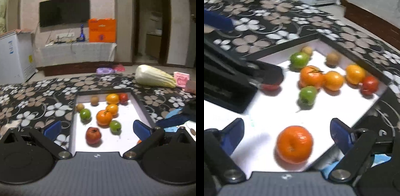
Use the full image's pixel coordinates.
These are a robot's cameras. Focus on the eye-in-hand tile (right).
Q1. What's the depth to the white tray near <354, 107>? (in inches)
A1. 11.4 inches

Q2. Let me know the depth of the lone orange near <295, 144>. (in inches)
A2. 7.3 inches

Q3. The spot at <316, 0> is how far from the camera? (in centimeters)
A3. 178.5 centimeters

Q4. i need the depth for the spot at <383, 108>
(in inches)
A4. 12.1 inches

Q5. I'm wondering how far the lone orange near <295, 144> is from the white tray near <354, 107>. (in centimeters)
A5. 14.1 centimeters

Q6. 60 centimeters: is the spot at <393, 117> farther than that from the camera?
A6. Nope

